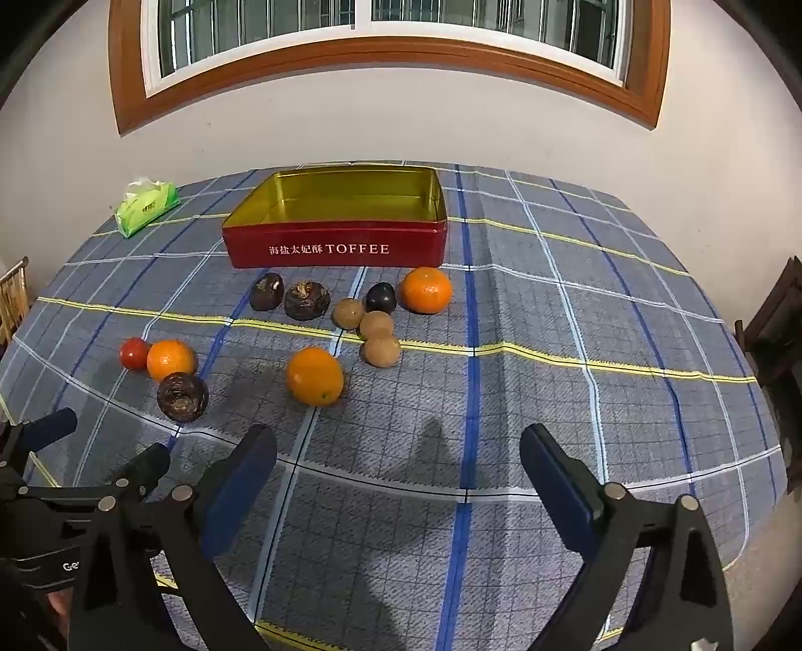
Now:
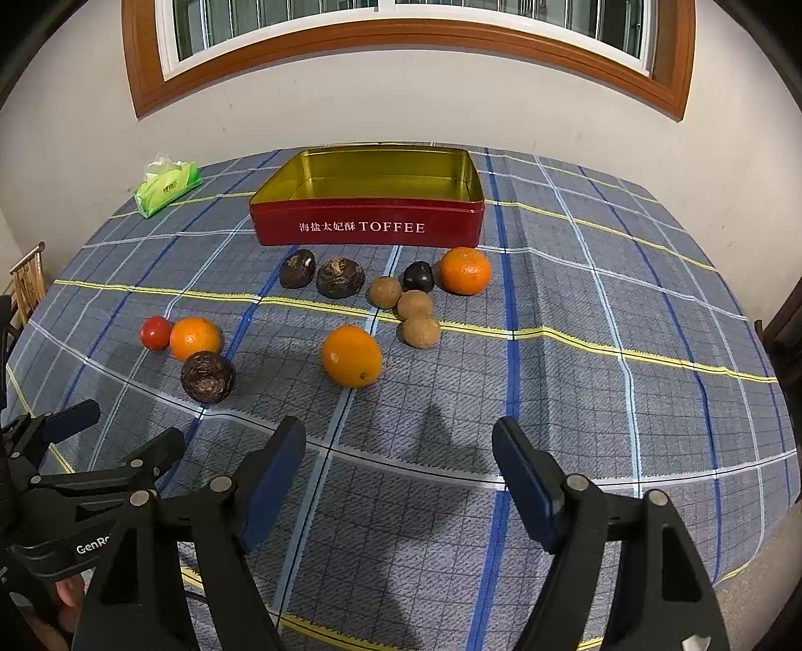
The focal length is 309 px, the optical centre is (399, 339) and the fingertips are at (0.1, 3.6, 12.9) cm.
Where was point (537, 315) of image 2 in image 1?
[498, 331]
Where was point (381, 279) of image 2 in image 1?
[344, 301]
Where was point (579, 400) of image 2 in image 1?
[541, 413]
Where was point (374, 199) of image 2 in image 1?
[341, 221]
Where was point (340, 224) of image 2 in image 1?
[307, 247]
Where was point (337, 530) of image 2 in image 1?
[304, 541]
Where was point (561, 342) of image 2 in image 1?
[522, 356]
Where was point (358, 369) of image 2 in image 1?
[320, 389]
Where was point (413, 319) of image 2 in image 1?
[374, 339]
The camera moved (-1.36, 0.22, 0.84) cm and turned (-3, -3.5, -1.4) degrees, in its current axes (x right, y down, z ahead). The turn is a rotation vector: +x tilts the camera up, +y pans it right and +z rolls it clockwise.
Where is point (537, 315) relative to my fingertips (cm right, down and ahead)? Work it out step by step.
In image 1: (498, 331)
Lens distortion: too large to triangulate
Estimated depth ≈ 22.5 cm
Right of the camera ≈ 10.9 cm
Down from the camera ≈ -1.9 cm
Offset = (right, down, depth) − fingertips = (10.9, -1.9, 22.5) − (0.1, 3.6, 12.9) = (10.8, -5.5, 9.6) cm
Between the fingers? no
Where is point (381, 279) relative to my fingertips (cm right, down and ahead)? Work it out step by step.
In image 1: (344, 301)
Lens distortion: small
Without the rotation = (344, 301) rotated by (3, 3.5, 1.4) degrees = (364, 284)
Shift in x = 364 − 381 = -17 px
Pixels from centre = 364 − 399 = -35 px
Depth = (focal length × move right − pixels from centre × move ahead) ÷ shift = (309 × (-1.36) − (-35) × 0.84) ÷ (-17) = (-420.24 − (-29.4)) ÷ (-17) = -390.84 ÷ (-17) = 23.0 cm
Right of the camera = (x − centre x) × depth ÷ focal length = (381 − 399) × 23.0 ÷ 309 = -1.3 cm
Down from the camera = (y − centre y) × depth ÷ focal length = (279 − 339) × 23.0 ÷ 309 = -4.5 cm
Offset = (right, down, depth) − fingertips = (-1.3, -4.5, 23.0) − (0.1, 3.6, 12.9) = (-1.4, -8.1, 10.1) cm
Between the fingers? no
